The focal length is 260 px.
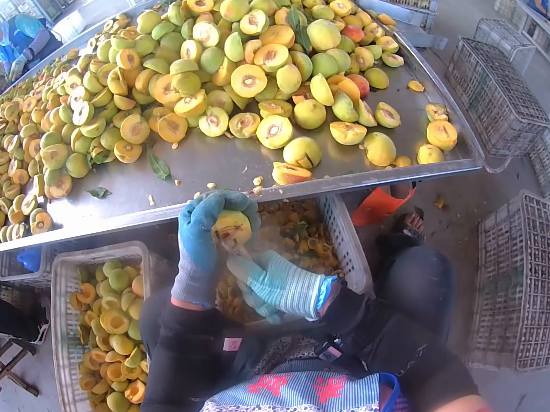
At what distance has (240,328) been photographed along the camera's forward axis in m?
0.34

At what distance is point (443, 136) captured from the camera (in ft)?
1.30

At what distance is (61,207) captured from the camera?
47.8 cm

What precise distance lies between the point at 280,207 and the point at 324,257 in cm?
21.6

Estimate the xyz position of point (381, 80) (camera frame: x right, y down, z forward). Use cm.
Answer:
(24.2, -27.5, 49.8)

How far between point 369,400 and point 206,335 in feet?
0.72

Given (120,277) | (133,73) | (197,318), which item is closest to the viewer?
(197,318)

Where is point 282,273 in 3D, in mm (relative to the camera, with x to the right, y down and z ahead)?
(10, 79, 301)

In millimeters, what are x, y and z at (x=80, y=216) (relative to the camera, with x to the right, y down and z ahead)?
(-420, 19, 459)

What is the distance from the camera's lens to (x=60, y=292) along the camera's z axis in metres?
0.54

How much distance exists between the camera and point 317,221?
73.9 cm

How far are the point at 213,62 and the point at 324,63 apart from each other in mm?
214

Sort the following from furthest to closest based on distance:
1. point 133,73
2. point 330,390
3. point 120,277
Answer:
1. point 120,277
2. point 133,73
3. point 330,390

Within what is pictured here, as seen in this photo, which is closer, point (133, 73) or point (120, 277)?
point (133, 73)

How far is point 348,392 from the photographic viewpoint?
227 millimetres

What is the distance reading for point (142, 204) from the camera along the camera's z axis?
1.474 ft

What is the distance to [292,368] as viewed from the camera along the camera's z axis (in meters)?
0.35

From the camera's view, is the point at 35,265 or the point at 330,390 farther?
the point at 35,265

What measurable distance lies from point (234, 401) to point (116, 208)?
1.358 feet

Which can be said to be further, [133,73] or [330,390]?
[133,73]

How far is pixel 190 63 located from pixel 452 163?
50.6 cm

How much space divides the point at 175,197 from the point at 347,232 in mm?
349

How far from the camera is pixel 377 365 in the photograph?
255 millimetres
